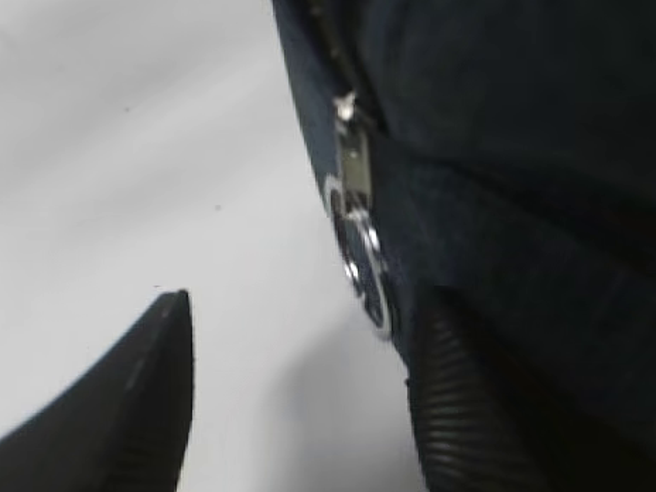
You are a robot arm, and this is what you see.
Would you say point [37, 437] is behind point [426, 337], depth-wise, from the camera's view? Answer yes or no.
no

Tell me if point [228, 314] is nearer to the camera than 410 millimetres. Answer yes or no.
yes

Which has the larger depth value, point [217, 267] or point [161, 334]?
point [217, 267]

